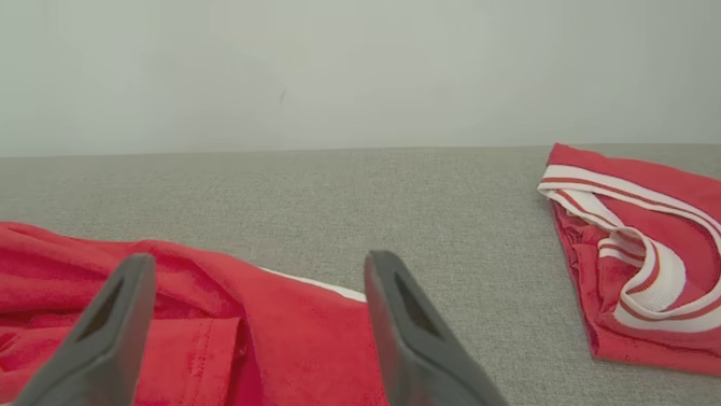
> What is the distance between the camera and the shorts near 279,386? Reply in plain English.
The distance from the camera to the shorts near 279,386 is 22.4cm.
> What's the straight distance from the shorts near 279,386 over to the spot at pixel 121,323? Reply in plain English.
Measured in 3D, the distance from the shorts near 279,386 to the spot at pixel 121,323 is 15.4cm.
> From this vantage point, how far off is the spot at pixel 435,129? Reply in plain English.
The camera sees the spot at pixel 435,129 at a depth of 64.7cm.
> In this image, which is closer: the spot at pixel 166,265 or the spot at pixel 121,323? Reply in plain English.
Of the spot at pixel 166,265 and the spot at pixel 121,323, nearest the camera position is the spot at pixel 121,323.
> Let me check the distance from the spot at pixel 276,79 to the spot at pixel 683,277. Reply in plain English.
The straight-line distance between the spot at pixel 276,79 and the spot at pixel 683,277 is 47.2cm.
